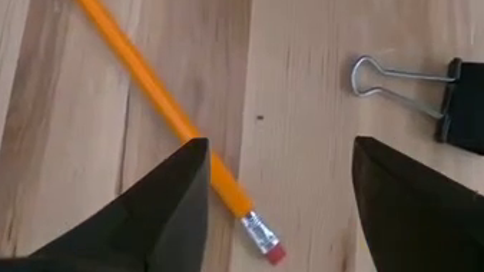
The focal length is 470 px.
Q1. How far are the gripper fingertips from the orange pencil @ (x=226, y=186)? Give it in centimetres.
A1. Around 6.0 centimetres

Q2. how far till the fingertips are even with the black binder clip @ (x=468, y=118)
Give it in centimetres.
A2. Around 5.5 centimetres

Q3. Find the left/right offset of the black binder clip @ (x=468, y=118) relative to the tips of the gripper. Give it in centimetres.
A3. 7.1 centimetres to the right

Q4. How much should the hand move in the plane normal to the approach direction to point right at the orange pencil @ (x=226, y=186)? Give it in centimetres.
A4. 1.6 centimetres to the left, 3.8 centimetres down

